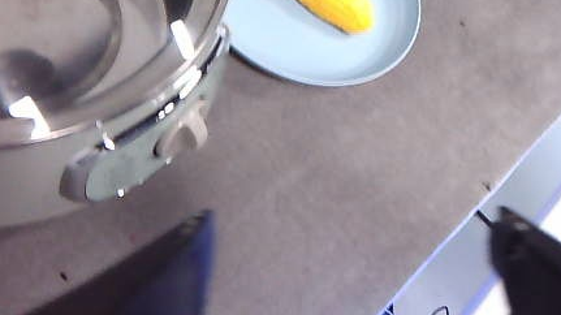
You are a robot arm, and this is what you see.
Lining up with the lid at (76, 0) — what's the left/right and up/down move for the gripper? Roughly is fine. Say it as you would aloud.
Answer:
Left: one hundred seventy millimetres, up: six millimetres
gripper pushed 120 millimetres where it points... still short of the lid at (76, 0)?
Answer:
Yes
